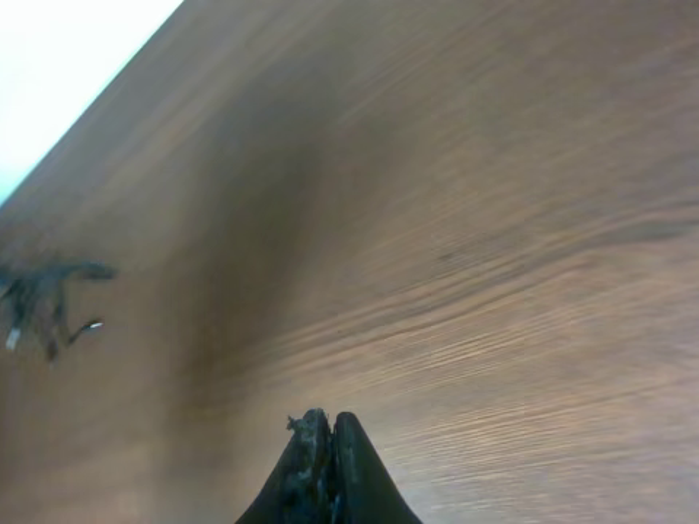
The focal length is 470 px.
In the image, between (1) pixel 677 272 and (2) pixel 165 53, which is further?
(2) pixel 165 53

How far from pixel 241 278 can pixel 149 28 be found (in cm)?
32.6

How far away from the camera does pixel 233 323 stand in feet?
1.431

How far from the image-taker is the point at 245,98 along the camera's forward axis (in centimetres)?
44.6

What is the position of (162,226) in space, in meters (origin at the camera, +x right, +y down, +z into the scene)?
(-0.202, -0.039, 0.503)

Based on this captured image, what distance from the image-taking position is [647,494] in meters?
0.259

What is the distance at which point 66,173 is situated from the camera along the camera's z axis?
0.628 m

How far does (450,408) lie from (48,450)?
570mm

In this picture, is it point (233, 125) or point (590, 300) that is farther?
point (233, 125)

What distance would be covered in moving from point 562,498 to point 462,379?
8.8cm

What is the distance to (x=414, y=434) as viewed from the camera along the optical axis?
334 mm

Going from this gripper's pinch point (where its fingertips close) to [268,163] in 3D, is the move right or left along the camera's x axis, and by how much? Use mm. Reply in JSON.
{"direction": "left", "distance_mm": 70}

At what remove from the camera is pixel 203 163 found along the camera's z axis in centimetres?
47.3

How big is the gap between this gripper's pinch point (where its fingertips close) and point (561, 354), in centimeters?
23.2

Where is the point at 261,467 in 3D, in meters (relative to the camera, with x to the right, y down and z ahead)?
(-0.077, 0.179, 0.407)

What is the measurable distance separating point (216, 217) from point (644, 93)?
0.355 meters

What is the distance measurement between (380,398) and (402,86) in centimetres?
23.3

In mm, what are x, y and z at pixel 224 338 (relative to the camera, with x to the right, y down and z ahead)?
(-117, 72, 441)

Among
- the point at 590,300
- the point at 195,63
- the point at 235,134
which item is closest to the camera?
the point at 590,300

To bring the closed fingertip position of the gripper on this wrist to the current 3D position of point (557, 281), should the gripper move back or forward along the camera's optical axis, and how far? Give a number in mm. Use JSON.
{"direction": "forward", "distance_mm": 195}

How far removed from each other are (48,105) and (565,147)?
61.0 centimetres

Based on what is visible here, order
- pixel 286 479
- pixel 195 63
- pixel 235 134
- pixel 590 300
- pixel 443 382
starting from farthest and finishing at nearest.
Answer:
pixel 195 63, pixel 235 134, pixel 443 382, pixel 590 300, pixel 286 479

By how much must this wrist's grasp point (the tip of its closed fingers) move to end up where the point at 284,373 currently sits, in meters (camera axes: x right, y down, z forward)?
(-0.052, 0.060, 0.304)

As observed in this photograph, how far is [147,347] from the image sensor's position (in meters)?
0.505

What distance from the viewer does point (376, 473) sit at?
0.068m

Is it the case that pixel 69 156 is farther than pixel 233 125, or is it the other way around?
pixel 69 156

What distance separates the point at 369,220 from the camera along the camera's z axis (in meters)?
0.364
